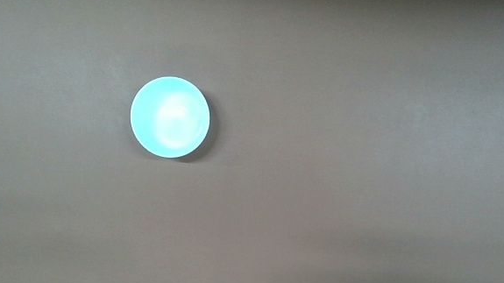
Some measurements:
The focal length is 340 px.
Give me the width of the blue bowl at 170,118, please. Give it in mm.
Somewhere near 119 mm.
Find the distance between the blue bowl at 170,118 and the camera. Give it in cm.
About 54.6 cm.
